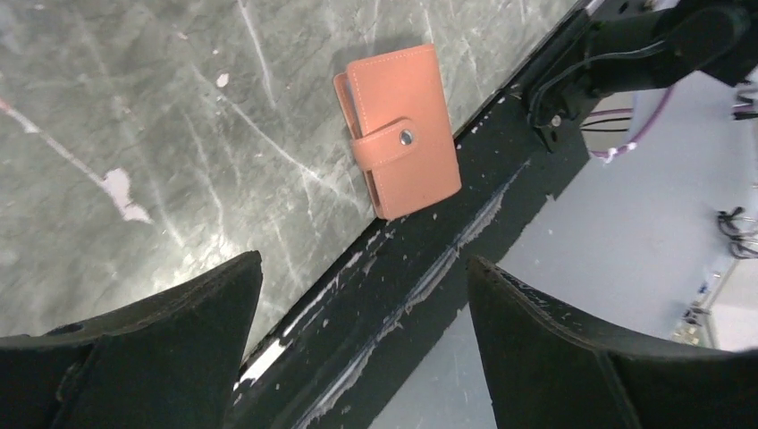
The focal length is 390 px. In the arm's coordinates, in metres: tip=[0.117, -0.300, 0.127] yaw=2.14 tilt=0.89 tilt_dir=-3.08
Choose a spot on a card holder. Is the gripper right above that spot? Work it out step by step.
Card holder: at (391, 96)
Spot straight below the gripper: (276, 221)
Gap right in the picture ≈ 0.068 m
Gap up in the picture ≈ 0.080 m
Picture right, in the arm's axes = (cos(yaw), sin(yaw)) = (cos(2.14), sin(2.14)) = (-0.539, 0.842)
Picture up, in the arm's axes = (-sin(yaw), cos(yaw)) = (-0.842, -0.539)
Move = gap right * picture right + gap up * picture up = 0.068 * (-0.539, 0.842) + 0.080 * (-0.842, -0.539) = (-0.104, 0.014) m
Target = tip + move = (0.117, -0.300) + (-0.104, 0.014) = (0.013, -0.286) m
Length of the move = sqrt((-0.104)^2 + 0.014^2) = 0.105 m
Lined up (within 0.02 m)? 0.105 >= 0.02, so no
